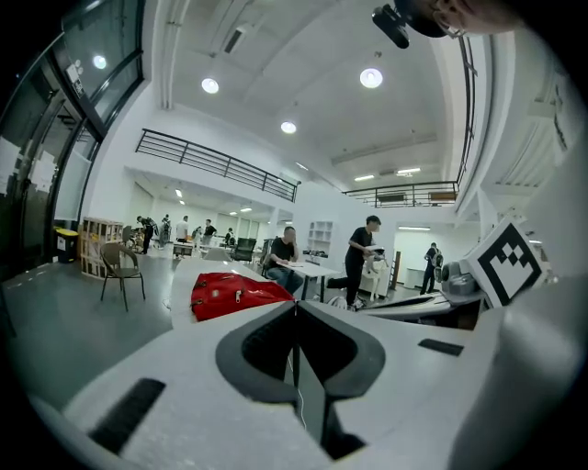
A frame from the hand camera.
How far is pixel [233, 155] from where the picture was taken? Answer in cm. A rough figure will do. 439 centimeters.
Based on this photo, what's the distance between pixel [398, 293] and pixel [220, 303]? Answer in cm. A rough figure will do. 467 centimeters.
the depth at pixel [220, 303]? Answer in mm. 428 millimeters.
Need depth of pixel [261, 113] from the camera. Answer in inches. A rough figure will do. 170 inches.
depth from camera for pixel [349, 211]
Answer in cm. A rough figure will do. 390 centimeters.
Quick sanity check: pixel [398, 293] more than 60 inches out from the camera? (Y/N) Y.
